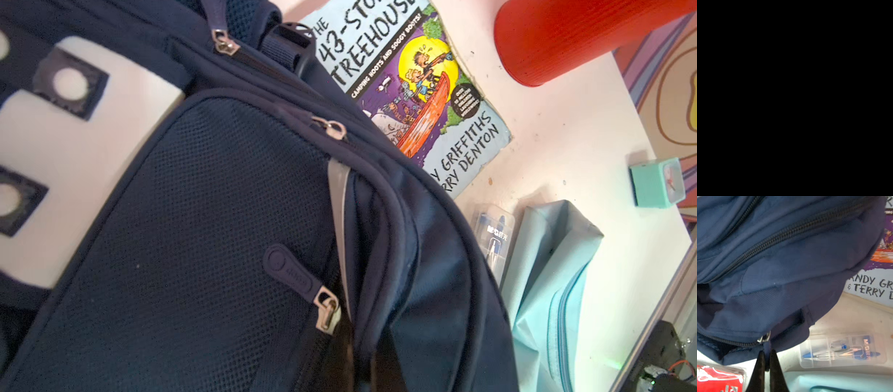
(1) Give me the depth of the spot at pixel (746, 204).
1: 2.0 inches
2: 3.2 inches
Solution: 2: 3.2 inches
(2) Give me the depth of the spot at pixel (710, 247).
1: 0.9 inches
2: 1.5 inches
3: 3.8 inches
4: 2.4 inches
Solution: 3: 3.8 inches
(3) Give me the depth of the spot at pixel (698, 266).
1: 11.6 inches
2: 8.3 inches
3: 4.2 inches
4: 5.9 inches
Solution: 3: 4.2 inches
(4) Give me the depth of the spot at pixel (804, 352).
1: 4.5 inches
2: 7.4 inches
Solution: 2: 7.4 inches
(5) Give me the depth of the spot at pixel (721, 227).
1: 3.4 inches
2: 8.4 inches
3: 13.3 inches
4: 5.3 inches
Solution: 1: 3.4 inches
